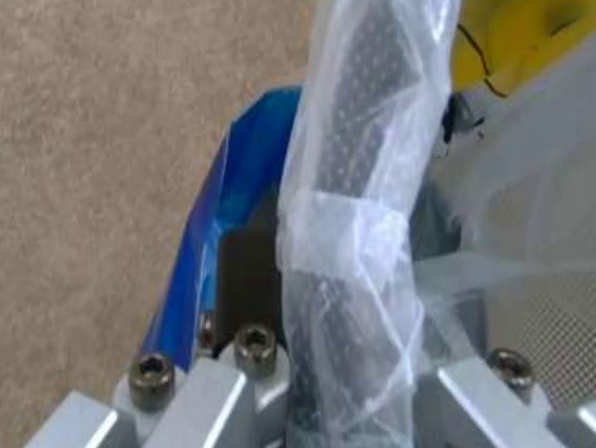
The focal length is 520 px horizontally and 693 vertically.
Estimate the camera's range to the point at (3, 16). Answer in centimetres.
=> 39.0 cm.
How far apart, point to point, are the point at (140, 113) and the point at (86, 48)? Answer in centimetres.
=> 6.0 cm.
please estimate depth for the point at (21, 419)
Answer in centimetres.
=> 33.1 cm.
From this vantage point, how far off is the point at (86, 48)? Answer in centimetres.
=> 41.0 cm.
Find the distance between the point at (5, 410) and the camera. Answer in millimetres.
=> 329 mm.
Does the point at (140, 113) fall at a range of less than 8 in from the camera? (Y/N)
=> N.
